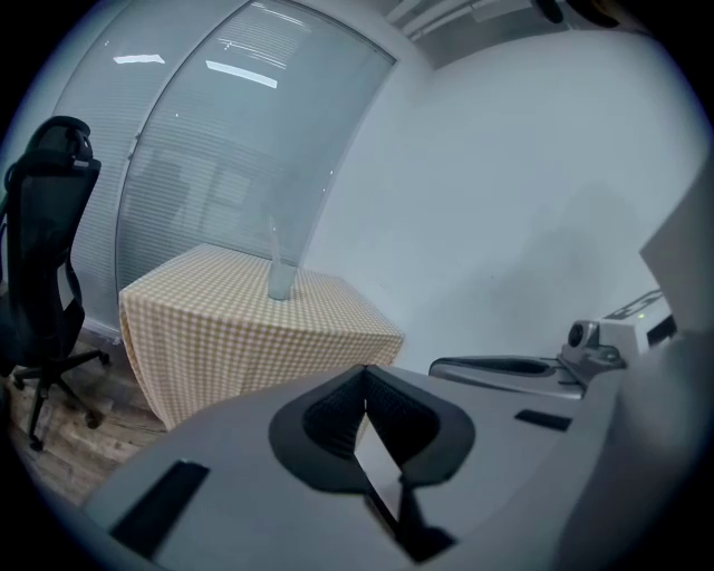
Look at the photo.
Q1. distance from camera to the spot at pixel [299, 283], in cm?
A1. 66.2

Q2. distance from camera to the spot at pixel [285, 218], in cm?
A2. 81.1

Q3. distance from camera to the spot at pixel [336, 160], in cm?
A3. 80.4

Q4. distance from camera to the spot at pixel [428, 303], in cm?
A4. 55.5

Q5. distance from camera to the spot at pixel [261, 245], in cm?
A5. 80.6

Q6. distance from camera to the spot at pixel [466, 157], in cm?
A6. 44.0

